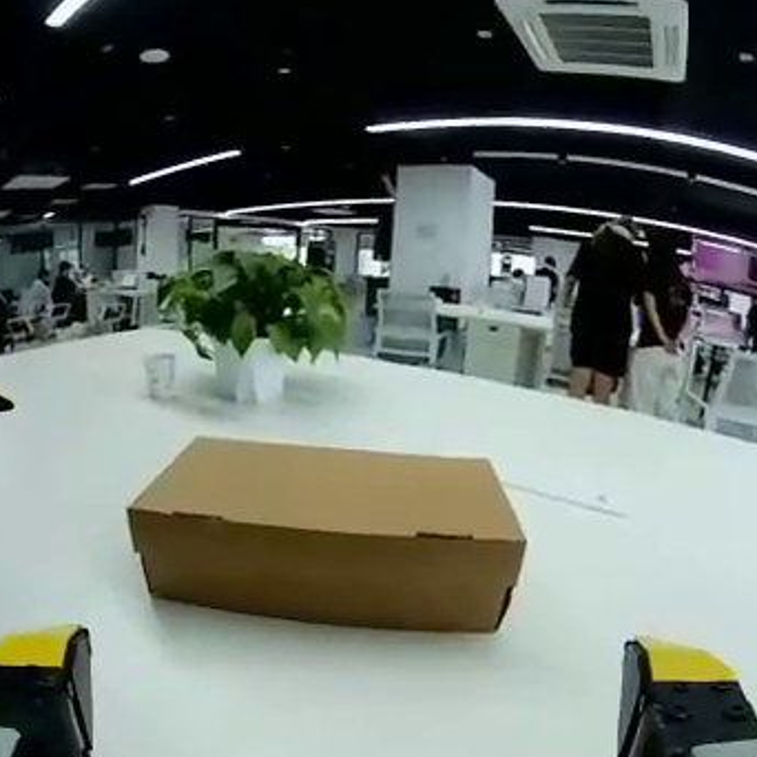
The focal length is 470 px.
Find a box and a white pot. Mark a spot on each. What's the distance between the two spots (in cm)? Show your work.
Box: pixel (286, 532), depth ≈ 32.0 cm
White pot: pixel (253, 381), depth ≈ 90.1 cm
Difference across the image ≈ 21.5 cm
Depth difference = 90.1 - 32.0 = 58.1 cm
Distance = √(difference across the image² + depth difference²) = √(21.5² + 58.1²) = 62.0 cm
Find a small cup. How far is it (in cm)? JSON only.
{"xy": [160, 366], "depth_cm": 90.3}
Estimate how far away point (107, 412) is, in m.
0.814
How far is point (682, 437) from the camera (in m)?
0.848
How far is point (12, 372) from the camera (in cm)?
110.2
